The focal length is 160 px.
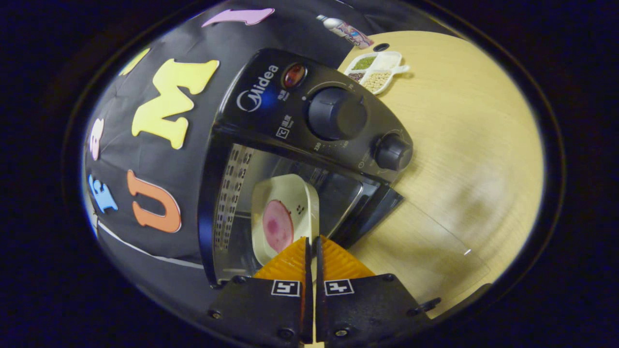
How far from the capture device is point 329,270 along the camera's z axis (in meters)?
0.083

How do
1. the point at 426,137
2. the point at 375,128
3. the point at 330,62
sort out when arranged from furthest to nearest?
the point at 330,62
the point at 426,137
the point at 375,128

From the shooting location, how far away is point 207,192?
9.1cm

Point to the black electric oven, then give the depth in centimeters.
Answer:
(263, 104), 6.9 centimeters

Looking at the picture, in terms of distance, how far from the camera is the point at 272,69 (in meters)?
0.060

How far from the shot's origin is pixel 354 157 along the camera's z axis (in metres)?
0.116

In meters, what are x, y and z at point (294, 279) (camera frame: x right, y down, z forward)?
(-0.010, 0.070, 0.074)

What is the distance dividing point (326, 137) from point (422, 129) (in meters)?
0.164

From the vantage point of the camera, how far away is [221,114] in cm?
6.4

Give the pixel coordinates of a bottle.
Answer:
(346, 30)

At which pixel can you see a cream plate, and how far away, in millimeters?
(290, 191), 176 millimeters

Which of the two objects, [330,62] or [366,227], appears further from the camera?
[330,62]

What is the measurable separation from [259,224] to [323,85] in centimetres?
20.9

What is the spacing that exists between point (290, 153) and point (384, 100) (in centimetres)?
23.3

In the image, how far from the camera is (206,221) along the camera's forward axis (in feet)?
0.336

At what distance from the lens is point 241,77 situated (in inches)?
2.21

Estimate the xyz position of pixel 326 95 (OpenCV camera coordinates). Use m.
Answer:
(0.009, -0.050, 0.074)

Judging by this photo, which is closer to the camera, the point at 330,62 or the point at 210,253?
the point at 210,253

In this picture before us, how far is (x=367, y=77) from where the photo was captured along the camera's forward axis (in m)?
0.242

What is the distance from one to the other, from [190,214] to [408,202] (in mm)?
684
